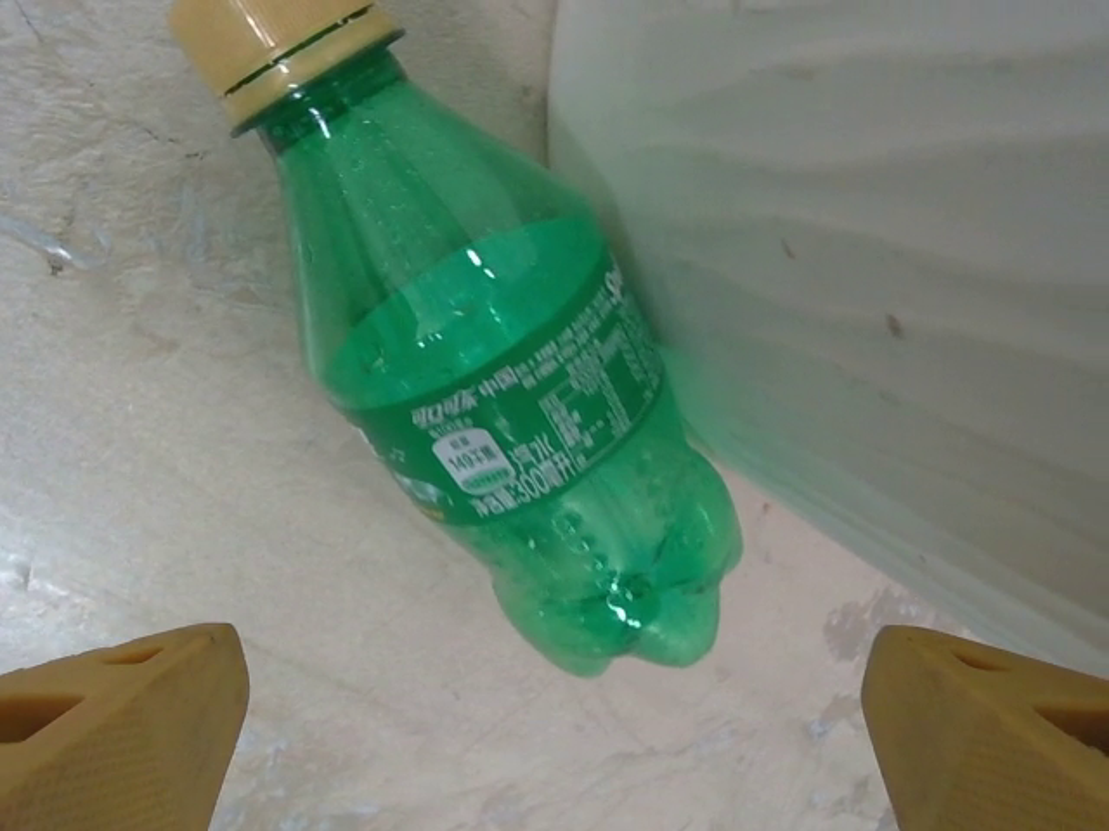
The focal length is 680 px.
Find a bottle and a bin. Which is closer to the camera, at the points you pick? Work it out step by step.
Bottle: at (505, 399), depth ~ 11.1 cm
Bin: at (867, 260), depth ~ 8.4 cm
Depths: 8.4 < 11.1
Closer: bin
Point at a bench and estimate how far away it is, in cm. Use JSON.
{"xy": [141, 435], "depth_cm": 14.2}
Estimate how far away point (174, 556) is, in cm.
15.3
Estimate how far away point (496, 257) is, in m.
0.109
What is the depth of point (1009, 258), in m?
0.068
